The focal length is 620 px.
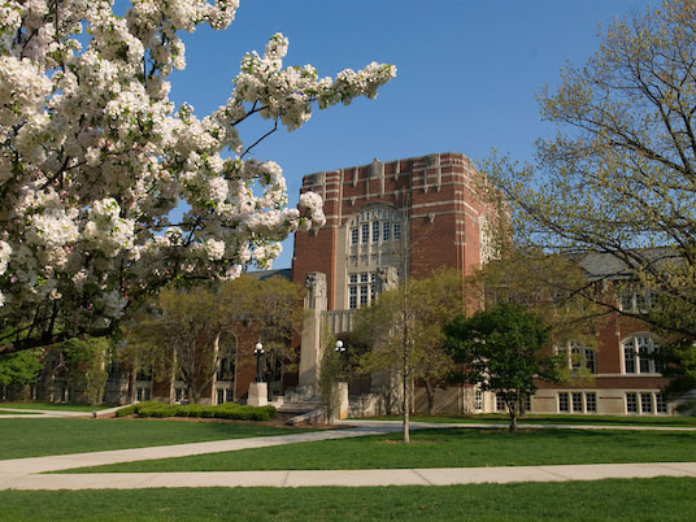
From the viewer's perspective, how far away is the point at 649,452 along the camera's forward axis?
1420 cm

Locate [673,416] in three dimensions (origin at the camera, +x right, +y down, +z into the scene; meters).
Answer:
(21.39, 10.20, 40.29)

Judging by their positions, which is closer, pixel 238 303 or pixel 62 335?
pixel 62 335

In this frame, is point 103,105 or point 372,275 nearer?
point 103,105

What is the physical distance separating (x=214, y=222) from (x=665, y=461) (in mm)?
11165

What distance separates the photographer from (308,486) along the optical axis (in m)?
9.91

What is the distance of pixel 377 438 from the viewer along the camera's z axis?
65.4 ft

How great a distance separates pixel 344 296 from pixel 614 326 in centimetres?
1950

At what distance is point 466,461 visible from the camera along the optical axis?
12962mm

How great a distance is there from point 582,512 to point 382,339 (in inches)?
1177

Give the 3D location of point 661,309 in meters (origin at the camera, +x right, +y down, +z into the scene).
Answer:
(9.70, 1.51, 18.96)

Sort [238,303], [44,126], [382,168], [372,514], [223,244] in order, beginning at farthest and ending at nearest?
1. [382,168]
2. [238,303]
3. [372,514]
4. [223,244]
5. [44,126]

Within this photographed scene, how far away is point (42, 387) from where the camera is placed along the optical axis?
184 ft

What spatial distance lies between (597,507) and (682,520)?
3.40 feet

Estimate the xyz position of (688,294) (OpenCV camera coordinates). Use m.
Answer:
(8.85, 0.86, 15.90)

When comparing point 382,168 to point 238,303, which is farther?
point 382,168

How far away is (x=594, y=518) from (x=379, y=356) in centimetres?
2785

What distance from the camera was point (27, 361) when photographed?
4281cm

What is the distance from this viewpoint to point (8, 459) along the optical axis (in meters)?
14.2

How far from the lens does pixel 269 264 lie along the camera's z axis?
6851 millimetres

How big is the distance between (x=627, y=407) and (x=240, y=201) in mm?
42194

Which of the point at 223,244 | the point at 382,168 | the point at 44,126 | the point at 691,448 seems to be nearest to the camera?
the point at 44,126

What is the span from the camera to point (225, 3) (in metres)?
6.54
